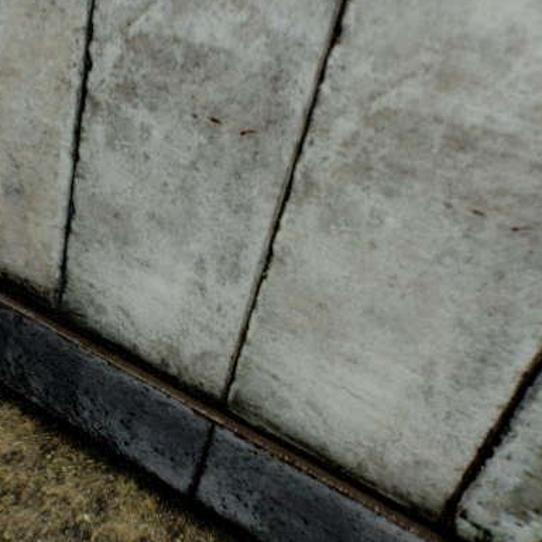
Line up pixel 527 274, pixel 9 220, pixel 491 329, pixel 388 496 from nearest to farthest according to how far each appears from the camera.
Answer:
pixel 527 274
pixel 491 329
pixel 388 496
pixel 9 220

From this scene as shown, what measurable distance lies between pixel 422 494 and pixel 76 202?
2.33 m

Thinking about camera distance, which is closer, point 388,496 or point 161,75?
point 161,75

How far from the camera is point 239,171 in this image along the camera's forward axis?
2.07m

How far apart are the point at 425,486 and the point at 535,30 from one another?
1964mm

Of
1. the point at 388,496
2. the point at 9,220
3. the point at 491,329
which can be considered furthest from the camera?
the point at 9,220

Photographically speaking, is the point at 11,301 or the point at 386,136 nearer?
the point at 386,136

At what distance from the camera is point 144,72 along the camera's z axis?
6.96 ft

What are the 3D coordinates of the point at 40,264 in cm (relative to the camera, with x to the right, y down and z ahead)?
(-138, -4, 276)

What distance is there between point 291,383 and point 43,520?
5.40ft

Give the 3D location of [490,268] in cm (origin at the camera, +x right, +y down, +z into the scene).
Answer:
(87, -1, 176)

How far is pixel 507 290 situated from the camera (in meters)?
1.76

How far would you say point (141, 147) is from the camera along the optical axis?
7.36 ft

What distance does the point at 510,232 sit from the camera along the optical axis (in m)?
1.70

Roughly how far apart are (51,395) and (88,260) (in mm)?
1042

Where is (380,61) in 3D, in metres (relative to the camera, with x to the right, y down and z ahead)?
(0.42, -0.81, 1.71)

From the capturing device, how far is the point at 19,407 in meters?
3.25

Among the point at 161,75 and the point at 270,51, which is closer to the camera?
the point at 270,51

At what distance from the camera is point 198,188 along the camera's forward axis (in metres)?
2.18

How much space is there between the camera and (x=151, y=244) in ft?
7.84

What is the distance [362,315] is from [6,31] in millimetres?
2327

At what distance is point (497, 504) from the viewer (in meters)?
2.04

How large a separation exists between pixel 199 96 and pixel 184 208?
531 mm
